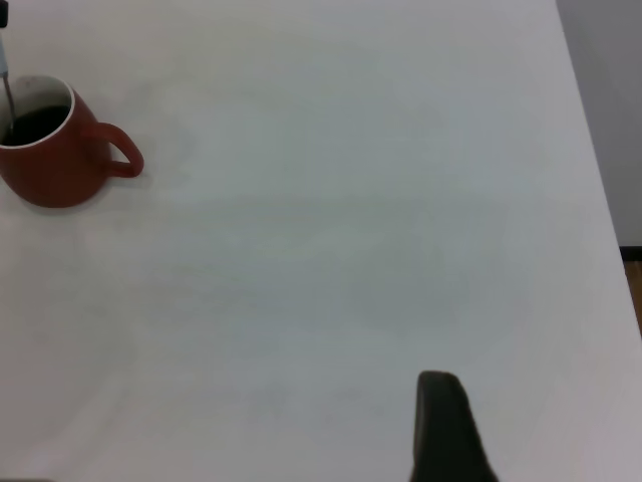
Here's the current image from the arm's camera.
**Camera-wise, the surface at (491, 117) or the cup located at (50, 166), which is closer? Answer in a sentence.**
Out of the surface at (491, 117) and the cup located at (50, 166), closest to the camera is the cup located at (50, 166).

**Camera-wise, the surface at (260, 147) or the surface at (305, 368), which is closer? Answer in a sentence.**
Out of the surface at (260, 147) and the surface at (305, 368), closest to the camera is the surface at (305, 368).

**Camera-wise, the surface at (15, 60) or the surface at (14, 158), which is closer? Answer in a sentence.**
Out of the surface at (15, 60) and the surface at (14, 158), closest to the camera is the surface at (14, 158).

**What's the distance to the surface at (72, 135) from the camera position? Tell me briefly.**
The surface at (72, 135) is at a depth of 51.3 centimetres.

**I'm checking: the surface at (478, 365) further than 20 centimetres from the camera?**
yes

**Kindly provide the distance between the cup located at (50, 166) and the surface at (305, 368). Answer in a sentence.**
As the crow flies, the cup located at (50, 166) to the surface at (305, 368) is 27.3 centimetres.

